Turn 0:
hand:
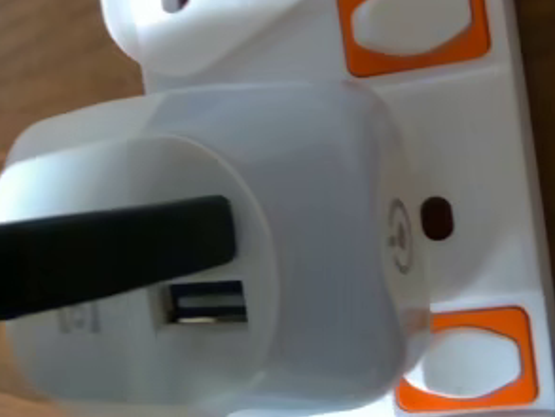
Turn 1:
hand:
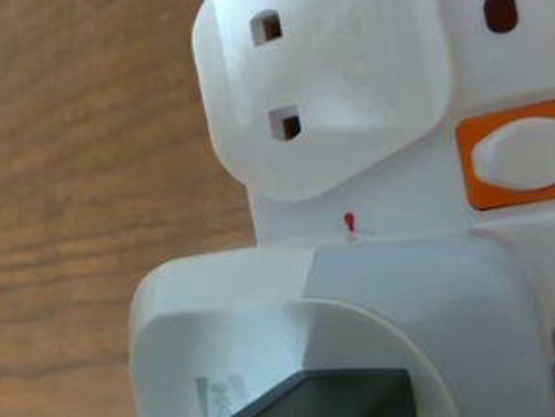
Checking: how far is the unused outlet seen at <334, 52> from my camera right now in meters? The distance from the camera to the unused outlet seen at <334, 52> is 0.107 m.
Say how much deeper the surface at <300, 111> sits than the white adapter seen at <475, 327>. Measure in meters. The additional distance from the camera to the surface at <300, 111>, beyond the white adapter seen at <475, 327>, is 0.034 m.
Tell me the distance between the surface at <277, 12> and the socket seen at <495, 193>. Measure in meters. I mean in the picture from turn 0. The actual distance between the surface at <277, 12> and the socket seen at <495, 193> is close to 0.045 m.
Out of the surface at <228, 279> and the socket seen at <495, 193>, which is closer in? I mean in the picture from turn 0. Of the two, the surface at <228, 279> and the socket seen at <495, 193>, the one nearest the camera is the surface at <228, 279>.
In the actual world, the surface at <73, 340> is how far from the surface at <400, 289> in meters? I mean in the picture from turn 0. The direct distance between the surface at <73, 340> and the surface at <400, 289> works out to 0.046 m.
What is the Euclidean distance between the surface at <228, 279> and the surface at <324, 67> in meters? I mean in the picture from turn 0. The surface at <324, 67> lies at a distance from the surface at <228, 279> of about 0.043 m.
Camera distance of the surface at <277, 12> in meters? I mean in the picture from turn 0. From the lens, the surface at <277, 12> is about 0.100 m away.
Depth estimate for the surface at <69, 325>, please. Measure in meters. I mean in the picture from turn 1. By my estimate, the surface at <69, 325> is 0.185 m from the camera.
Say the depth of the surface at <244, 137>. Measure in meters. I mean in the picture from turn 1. The camera sees the surface at <244, 137> at a depth of 0.116 m.
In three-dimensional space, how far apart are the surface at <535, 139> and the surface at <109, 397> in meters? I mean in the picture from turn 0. The straight-line distance between the surface at <535, 139> and the surface at <109, 397> is 0.082 m.
